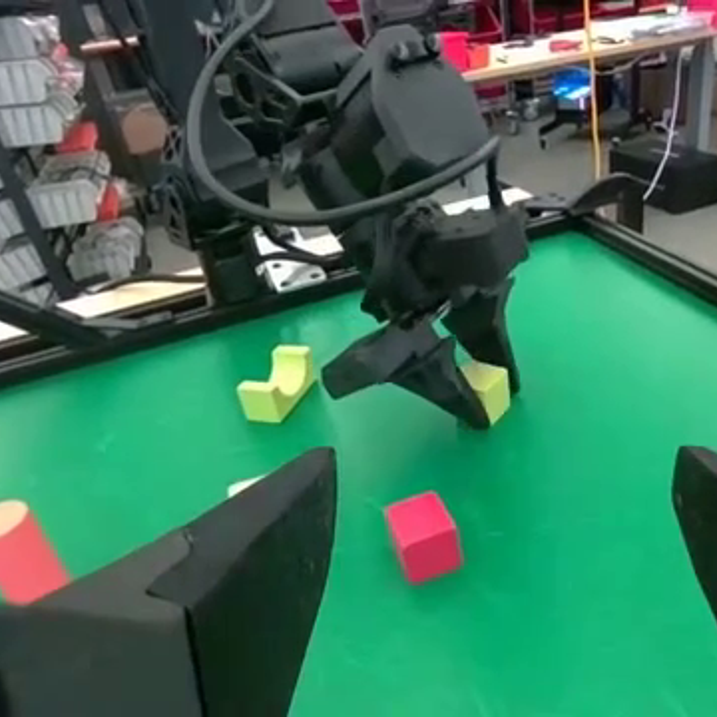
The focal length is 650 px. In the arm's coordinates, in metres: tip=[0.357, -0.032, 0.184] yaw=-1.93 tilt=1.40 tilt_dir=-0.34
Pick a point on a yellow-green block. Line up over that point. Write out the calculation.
Yellow-green block: at (486, 377)
Spot straight below the gripper: below the image
Offset right in the image ~ -0.006 m
Offset up in the image ~ 0.283 m
Image right, in the arm's axes = (cos(yaw), sin(yaw)) = (cos(-1.93), sin(-1.93)) = (-0.352, -0.936)
Image up, in the arm's axes = (-sin(yaw), cos(yaw)) = (0.936, -0.352)
Move = offset right * image right + offset up * image up = -0.006 * (-0.352, -0.936) + 0.283 * (0.936, -0.352) = (0.267, -0.094) m
Goal = tip + move = (0.357, -0.032) + (0.267, -0.094) = (0.624, -0.126) m
Length of the move = sqrt(0.267**2 + (-0.094)**2) = 0.283 m
Lined up before moving (within 0.02 m)? 0.283 >= 0.02, so no
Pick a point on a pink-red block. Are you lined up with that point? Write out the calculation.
Pink-red block: at (421, 520)
Spot straight below the gripper: below the image
Offset right in the image ~ -0.047 m
Offset up in the image ~ 0.156 m
Image right, in the arm's axes = (cos(yaw), sin(yaw)) = (cos(-1.93), sin(-1.93)) = (-0.352, -0.936)
Image up, in the arm's axes = (-sin(yaw), cos(yaw)) = (0.936, -0.352)
Move = offset right * image right + offset up * image up = -0.047 * (-0.352, -0.936) + 0.156 * (0.936, -0.352) = (0.163, -0.011) m
Goal = tip + move = (0.357, -0.032) + (0.163, -0.011) = (0.520, -0.043) m
Length of the move = sqrt(0.163**2 + (-0.011)**2) = 0.163 m
Lined up (within 0.02 m)? 0.163 >= 0.02, so no
